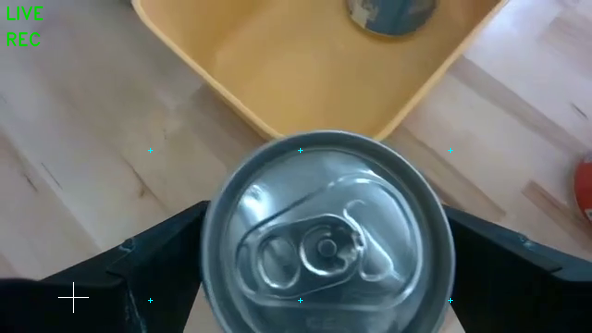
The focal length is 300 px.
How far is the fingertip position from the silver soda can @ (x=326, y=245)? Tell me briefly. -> It's 0.028 m.
